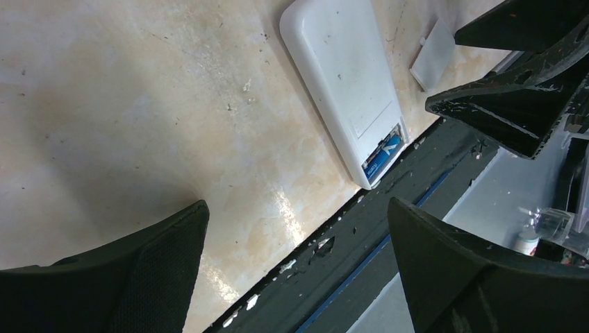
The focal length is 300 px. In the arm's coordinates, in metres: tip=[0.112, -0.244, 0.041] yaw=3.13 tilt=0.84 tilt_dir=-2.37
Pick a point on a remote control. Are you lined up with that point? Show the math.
Remote control: at (344, 83)
Spot straight below the gripper: (264, 186)
Offset right in the image ≈ 0.040 m
Offset up in the image ≈ 0.057 m
Image right, in the arm's axes = (cos(yaw), sin(yaw)) = (cos(3.13), sin(3.13)) = (-1.000, 0.012)
Image up, in the arm's axes = (-sin(yaw), cos(yaw)) = (-0.012, -1.000)
Move = offset right × image right + offset up × image up = 0.040 × (-1.000, 0.012) + 0.057 × (-0.012, -1.000) = (-0.041, -0.057) m
Target = tip + move = (0.112, -0.244) + (-0.041, -0.057) = (0.071, -0.301) m
Distance to move = √((-0.041)² + (-0.057)²) = 0.070 m
Lined up (within 0.02 m)? 0.070 ≥ 0.02, so no
